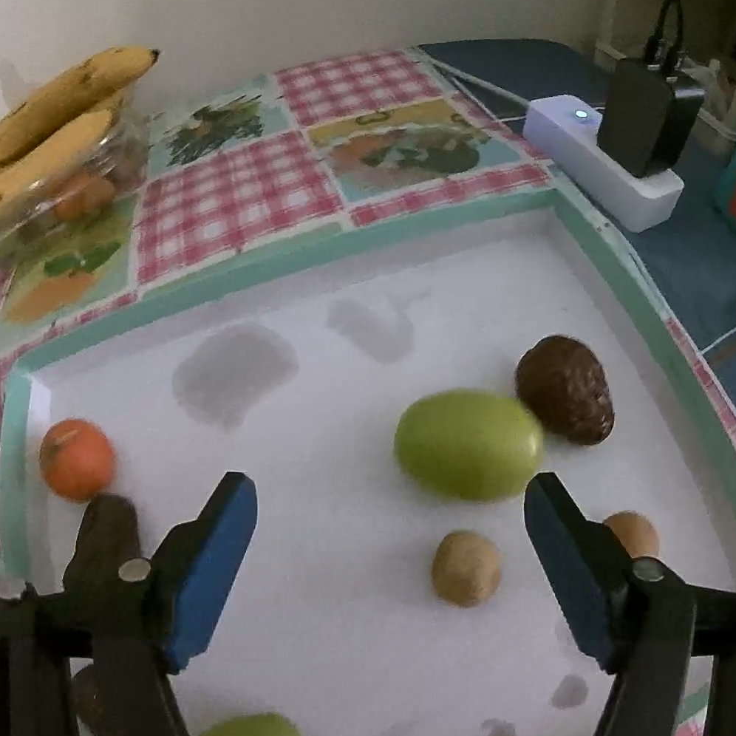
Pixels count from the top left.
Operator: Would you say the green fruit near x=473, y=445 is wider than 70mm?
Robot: no
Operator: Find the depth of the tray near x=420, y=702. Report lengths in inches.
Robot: about 4.9in
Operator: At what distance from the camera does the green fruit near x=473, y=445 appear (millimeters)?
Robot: about 140mm
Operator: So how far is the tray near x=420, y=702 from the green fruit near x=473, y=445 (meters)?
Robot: about 0.095m
